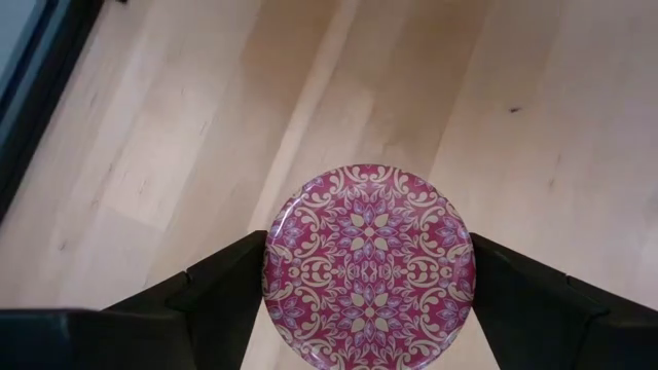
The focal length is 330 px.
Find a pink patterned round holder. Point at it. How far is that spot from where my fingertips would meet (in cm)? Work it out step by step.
Where the fingertips would meet: at (362, 246), depth ≈ 11.0 cm
Pink patterned round holder: at (368, 270), depth ≈ 9.4 cm
Ahead = object depth - fingertip depth = 9.4 - 11.0 = -1.6 cm
Right of the fingertips ≈ 0.0 cm
Down from the fingertips ≈ 0.4 cm
Distance = √(ahead² + right² + down²) = √((-1.6)² + 0.0² + 0.4²) = 1.6 cm
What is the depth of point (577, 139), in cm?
21.1
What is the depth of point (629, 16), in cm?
21.8
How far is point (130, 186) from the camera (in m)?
0.209
